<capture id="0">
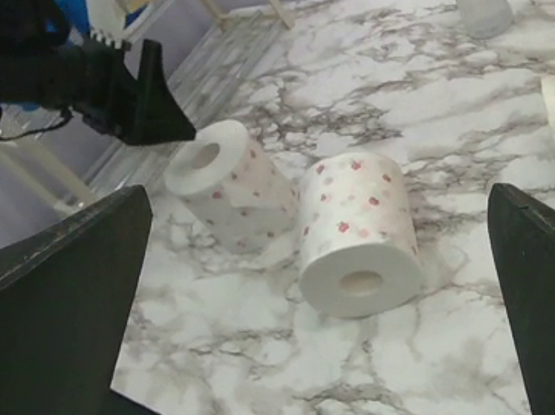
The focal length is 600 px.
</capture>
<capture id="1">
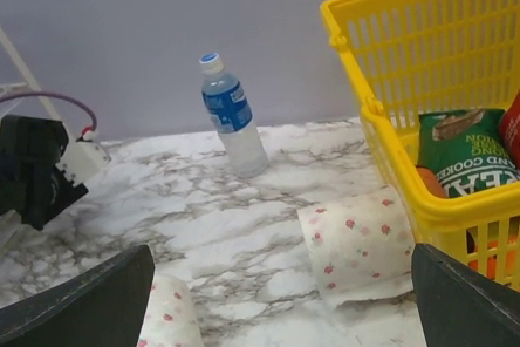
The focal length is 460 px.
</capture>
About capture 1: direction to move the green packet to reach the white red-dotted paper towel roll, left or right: left
